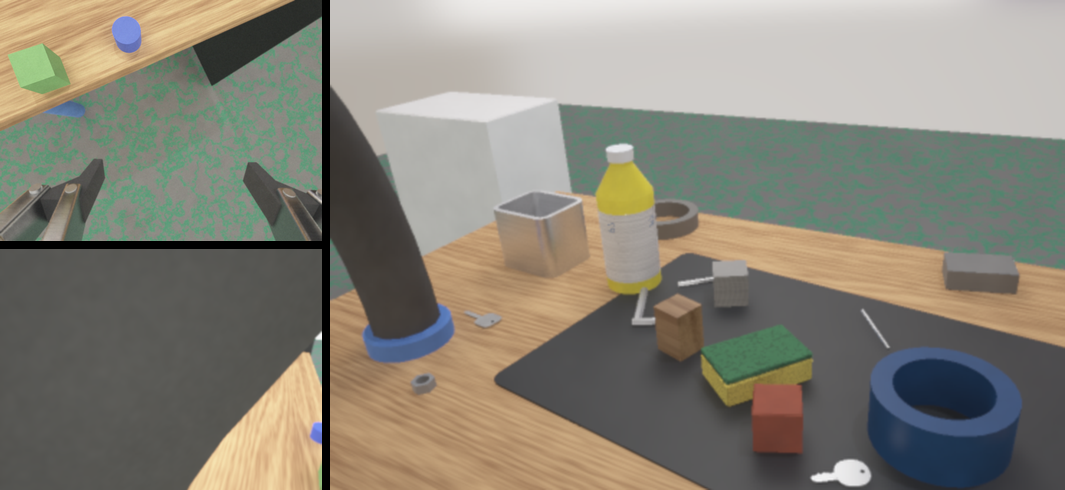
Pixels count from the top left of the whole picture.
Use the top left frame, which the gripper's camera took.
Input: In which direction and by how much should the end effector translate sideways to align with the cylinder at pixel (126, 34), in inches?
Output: Left 1.7 in.
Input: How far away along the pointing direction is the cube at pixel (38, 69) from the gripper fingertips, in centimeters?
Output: Around 8.5 cm.
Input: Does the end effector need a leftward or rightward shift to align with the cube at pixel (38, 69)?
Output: Left.
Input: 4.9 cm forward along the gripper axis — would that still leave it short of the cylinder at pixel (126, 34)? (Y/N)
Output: Y.
